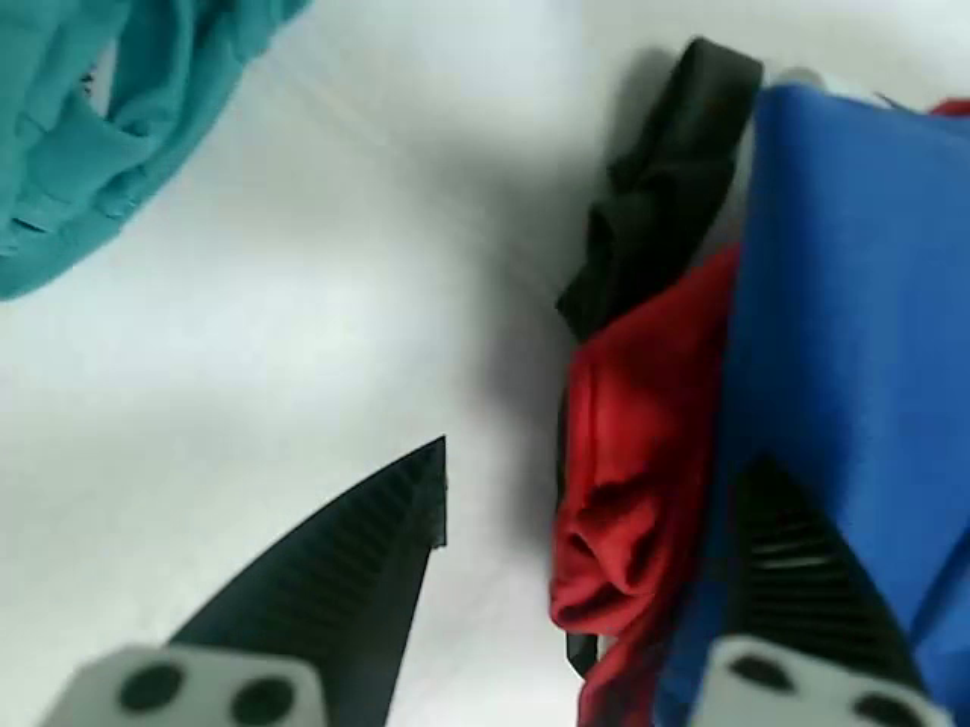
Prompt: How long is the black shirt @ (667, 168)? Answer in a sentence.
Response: I make the black shirt @ (667, 168) about 7.7 cm.

